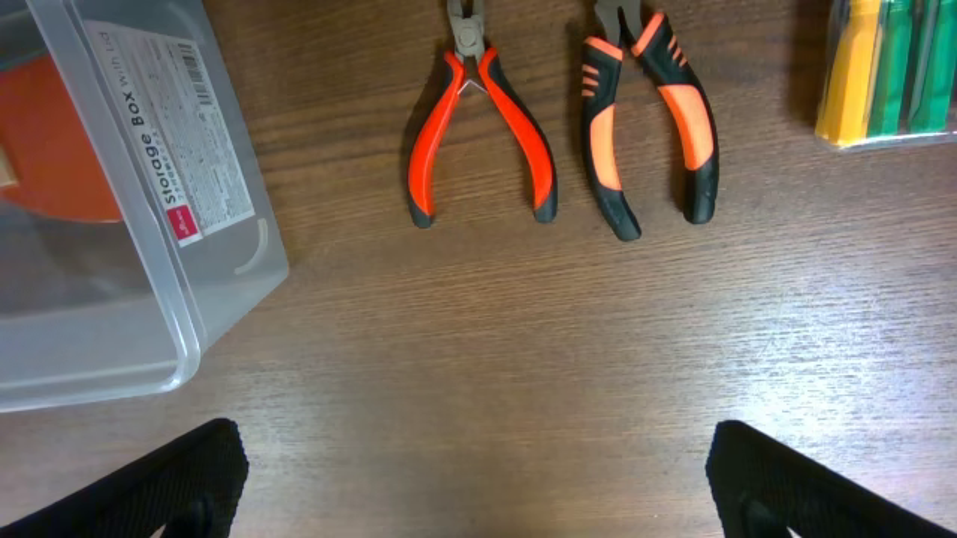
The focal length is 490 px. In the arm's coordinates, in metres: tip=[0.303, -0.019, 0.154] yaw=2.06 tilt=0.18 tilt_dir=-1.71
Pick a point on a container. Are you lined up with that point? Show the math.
Container: pixel (144, 254)
Spot straight below the gripper: (522, 235)
Error right in the image ≈ -0.127 m
Error up in the image ≈ 0.012 m, ignoring height (the point only appears below the landing spot because of the viewpoint)
Image right, in the arm's axes = (cos(yaw), sin(yaw)) = (cos(2.06), sin(2.06)) = (-0.470, 0.883)
Image up, in the arm's axes = (-sin(yaw), cos(yaw)) = (-0.883, -0.470)
Move = error right · image right + error up · image up = -0.127 · (-0.470, 0.883) + 0.012 · (-0.883, -0.470) = (0.049, -0.118) m
New position = tip + move = (0.303, -0.019) + (0.049, -0.118) = (0.352, -0.137) m
Length of the move = √(0.049² + (-0.118)²) = 0.128 m
Lined up (within 0.02 m)? 0.128 ≥ 0.02, so no
